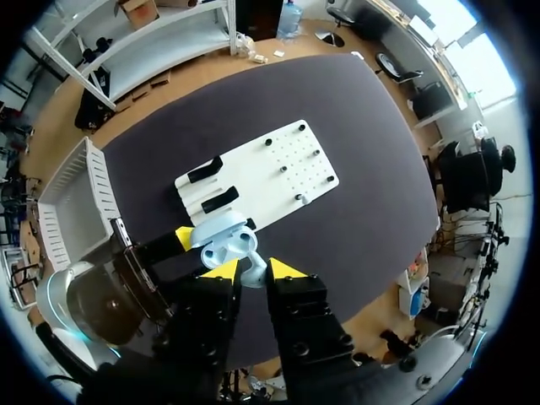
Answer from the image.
[INFO] the surface at x=255, y=218 z distance from camera: 32.9 cm
[INFO] depth of the surface at x=160, y=70: 97.5 cm
[INFO] measured depth of the surface at x=342, y=72: 38.6 cm
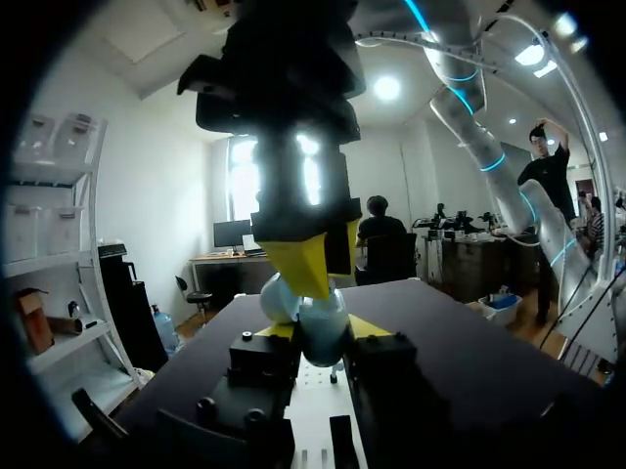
[INFO] the surface at x=206, y=193 z distance from camera: 266.9 cm
[INFO] depth of the surface at x=220, y=175: 281.1 cm
[INFO] measured depth of the surface at x=166, y=192: 181.5 cm
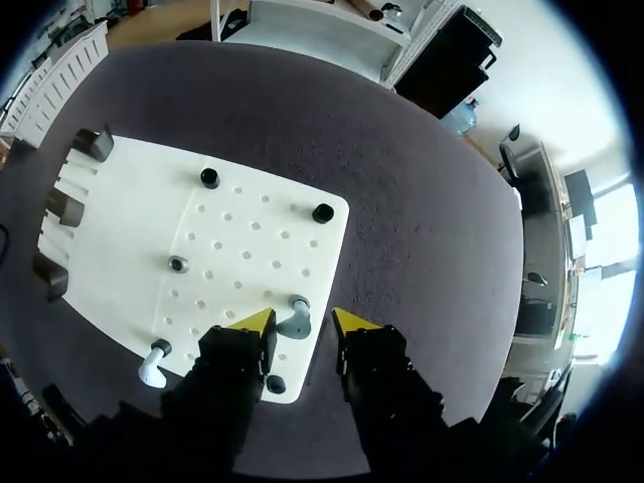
[INFO] the surface at x=397, y=290 z distance from camera: 16.2 cm
[INFO] depth of the surface at x=379, y=106: 19.9 cm
[INFO] measured depth of the surface at x=163, y=191: 12.5 cm
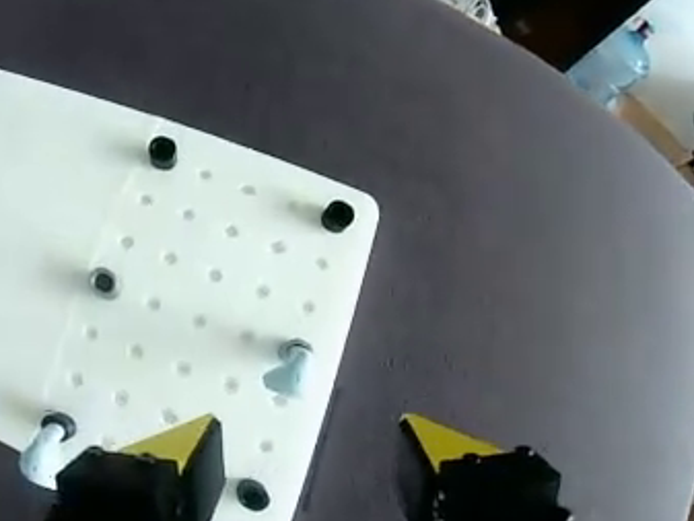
[INFO] the surface at x=252, y=431 z distance from camera: 16.2 cm
[INFO] depth of the surface at x=480, y=1: 119.3 cm
[INFO] measured depth of the surface at x=571, y=285: 24.5 cm
